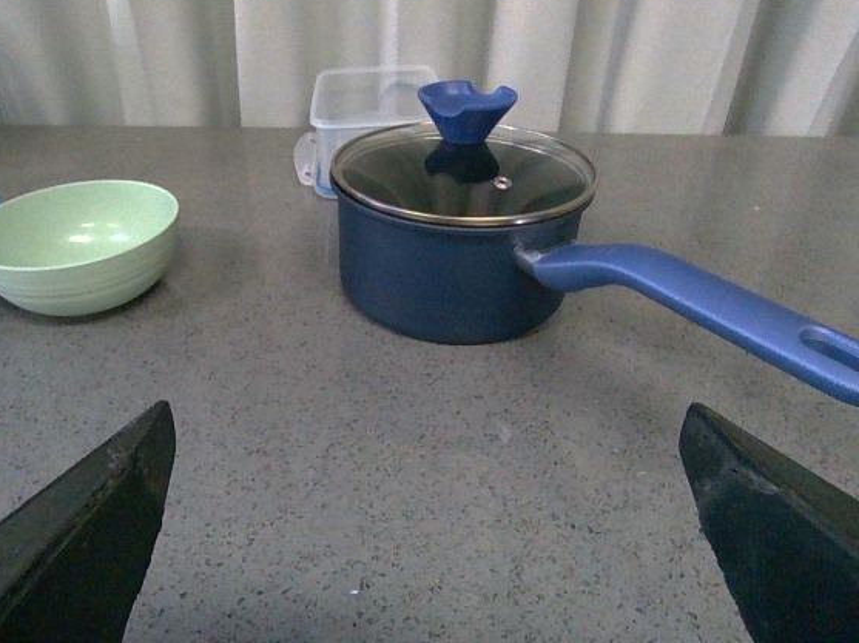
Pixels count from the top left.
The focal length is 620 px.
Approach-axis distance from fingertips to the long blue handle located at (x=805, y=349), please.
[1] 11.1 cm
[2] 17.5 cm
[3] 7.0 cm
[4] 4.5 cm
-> [1]
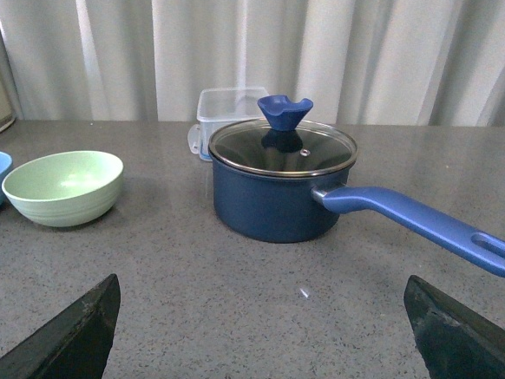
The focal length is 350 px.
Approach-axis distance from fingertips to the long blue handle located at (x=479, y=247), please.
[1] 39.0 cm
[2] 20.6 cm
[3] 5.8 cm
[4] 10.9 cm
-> [4]
